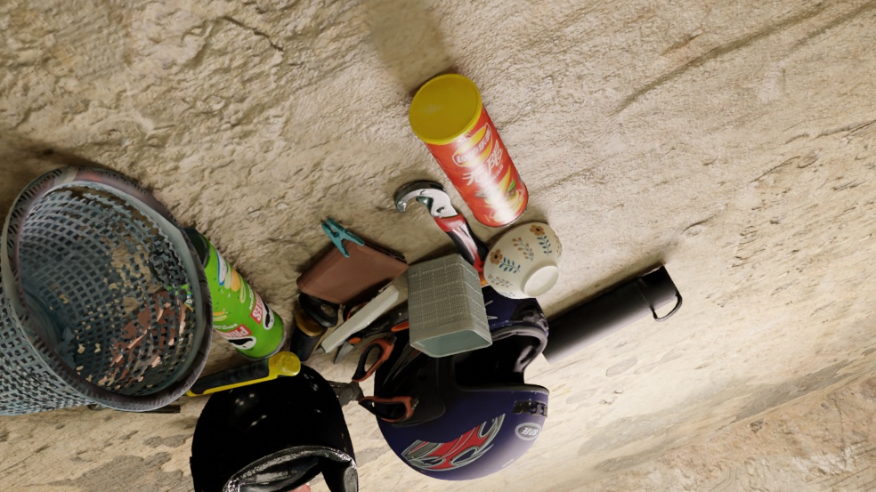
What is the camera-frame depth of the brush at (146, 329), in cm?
96.5
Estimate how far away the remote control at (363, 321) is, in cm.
106.4
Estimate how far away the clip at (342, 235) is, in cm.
94.4
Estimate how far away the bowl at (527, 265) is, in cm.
110.5
